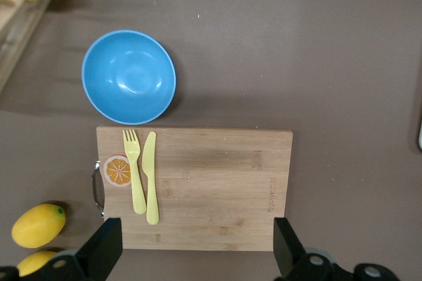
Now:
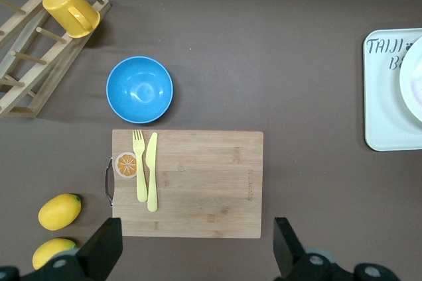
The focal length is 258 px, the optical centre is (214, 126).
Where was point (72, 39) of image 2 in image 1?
[24, 0]
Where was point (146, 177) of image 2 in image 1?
[144, 186]
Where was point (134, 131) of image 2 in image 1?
[125, 130]
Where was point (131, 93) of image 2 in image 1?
[118, 81]
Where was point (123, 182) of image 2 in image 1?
[114, 191]
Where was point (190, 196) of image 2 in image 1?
[198, 207]
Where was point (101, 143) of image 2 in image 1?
[83, 142]
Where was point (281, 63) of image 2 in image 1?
[323, 39]
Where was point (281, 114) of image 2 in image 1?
[316, 109]
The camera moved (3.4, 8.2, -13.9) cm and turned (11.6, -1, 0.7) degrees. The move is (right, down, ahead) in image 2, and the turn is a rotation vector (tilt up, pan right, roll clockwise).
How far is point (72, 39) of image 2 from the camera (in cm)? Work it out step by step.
Match in image 1: (24, 0)
Lens distortion: small
Corrected for the turn = (24, 0) rotated by (-11.6, 1, -0.7) degrees = (43, 63)
Parallax in x = 43 − 72 = -29 px
Pixels from centre = 43 − 214 = -171 px
Depth = (focal length × move right − pixels from centre × move ahead) / parallax = (258 × 3.4 − (-171) × (-13.9)) / (-29) = (877.2 − 2376.9) / (-29) = -1499.7 / (-29) = 51.7 cm
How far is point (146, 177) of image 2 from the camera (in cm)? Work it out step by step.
Match in image 1: (144, 186)
Lens distortion: small
Corrected for the turn = (144, 186) rotated by (-11.6, 1, -0.7) degrees = (145, 245)
Parallax in y = 245 − 177 = 68 px
Pixels from centre = 245 − 126 = 119 px
Depth = (focal length × move down − pixels from centre × move ahead) / parallax = (258 × 8.2 − 119 × (-13.9)) / 68 = (2115.6 − (-1654.1)) / 68 = 3769.7 / 68 = 55.4 cm
